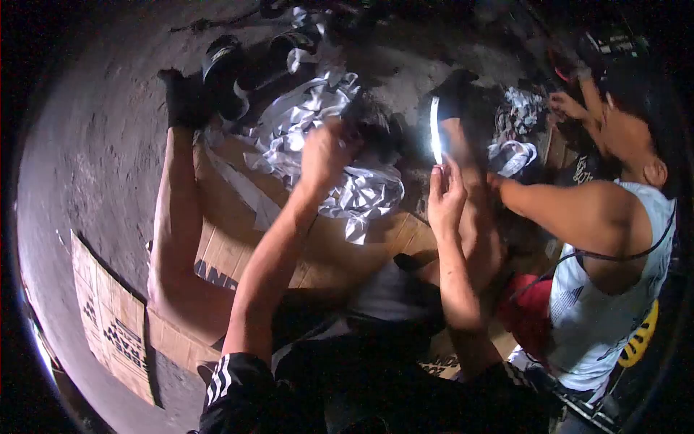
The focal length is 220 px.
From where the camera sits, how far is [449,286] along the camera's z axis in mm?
382

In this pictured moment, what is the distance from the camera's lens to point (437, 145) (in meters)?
0.40

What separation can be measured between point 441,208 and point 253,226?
425 mm

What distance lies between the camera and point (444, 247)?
392 millimetres

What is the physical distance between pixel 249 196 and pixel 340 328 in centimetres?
37.2

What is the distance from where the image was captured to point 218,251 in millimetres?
498

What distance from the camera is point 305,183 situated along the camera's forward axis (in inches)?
13.54

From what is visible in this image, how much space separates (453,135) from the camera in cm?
52.9

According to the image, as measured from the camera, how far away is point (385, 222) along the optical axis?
57.3 cm

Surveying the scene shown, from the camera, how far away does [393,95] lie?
560mm

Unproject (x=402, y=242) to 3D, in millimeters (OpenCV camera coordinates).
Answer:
(133, 63, 597)

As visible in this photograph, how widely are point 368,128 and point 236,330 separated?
1.757 feet

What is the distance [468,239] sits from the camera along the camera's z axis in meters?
0.48

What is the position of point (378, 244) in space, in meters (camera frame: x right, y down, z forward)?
(0.066, 0.065, 0.578)

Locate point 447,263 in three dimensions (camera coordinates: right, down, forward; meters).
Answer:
(0.178, 0.082, 0.387)
